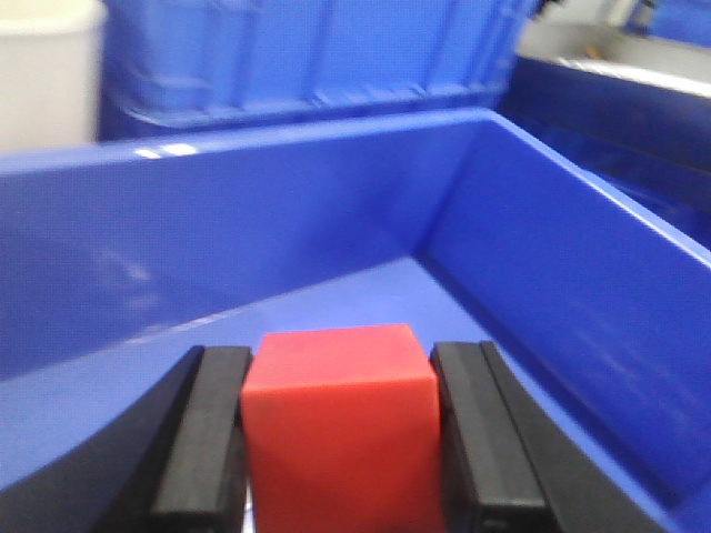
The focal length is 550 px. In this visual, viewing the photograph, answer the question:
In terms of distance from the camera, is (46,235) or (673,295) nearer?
(46,235)

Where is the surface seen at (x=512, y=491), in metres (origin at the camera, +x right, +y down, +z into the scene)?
(0.022, 0.032, 0.070)

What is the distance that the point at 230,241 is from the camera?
0.422 metres

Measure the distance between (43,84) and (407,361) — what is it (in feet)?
1.055

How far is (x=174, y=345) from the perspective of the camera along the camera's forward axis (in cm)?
42.9

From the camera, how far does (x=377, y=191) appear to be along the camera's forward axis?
49.3 centimetres

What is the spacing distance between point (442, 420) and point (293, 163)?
337mm

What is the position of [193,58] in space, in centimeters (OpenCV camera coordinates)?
(-10.4, -12.9, 38.4)

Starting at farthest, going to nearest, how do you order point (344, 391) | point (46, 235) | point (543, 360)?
point (543, 360) > point (46, 235) > point (344, 391)

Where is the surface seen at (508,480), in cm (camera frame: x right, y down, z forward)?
(2.2, 3.1, 7.3)

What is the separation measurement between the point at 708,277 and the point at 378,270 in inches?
11.06

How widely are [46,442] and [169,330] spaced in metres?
0.118

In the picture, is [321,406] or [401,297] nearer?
[321,406]

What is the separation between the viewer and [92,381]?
0.388 meters

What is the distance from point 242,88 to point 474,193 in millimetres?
250

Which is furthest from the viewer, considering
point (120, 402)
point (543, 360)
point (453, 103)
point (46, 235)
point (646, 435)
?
point (453, 103)

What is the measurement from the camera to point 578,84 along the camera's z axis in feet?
2.075

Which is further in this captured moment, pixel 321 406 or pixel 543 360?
pixel 543 360

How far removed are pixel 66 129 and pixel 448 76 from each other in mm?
361

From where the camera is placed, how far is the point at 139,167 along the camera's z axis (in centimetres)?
33.8

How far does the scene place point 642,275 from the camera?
1.416ft

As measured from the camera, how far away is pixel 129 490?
66 mm

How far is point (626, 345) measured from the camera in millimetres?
450
